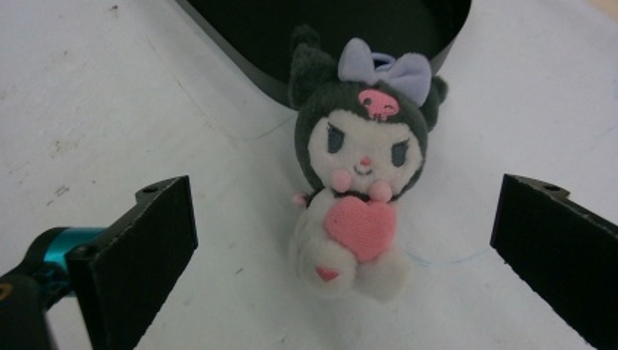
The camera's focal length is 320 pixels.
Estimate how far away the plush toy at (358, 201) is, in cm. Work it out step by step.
Real size ≈ 10.8 cm
Edges: (351, 289), (370, 51)
Size in the image = √((370 − 351)² + (289 − 51)²) = 239 px
Depth = focal length × real size ÷ size in the image = 320 × 10.8 ÷ 239 = 14.5 cm
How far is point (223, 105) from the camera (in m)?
0.207
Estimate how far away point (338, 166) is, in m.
0.135
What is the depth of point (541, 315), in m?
0.155
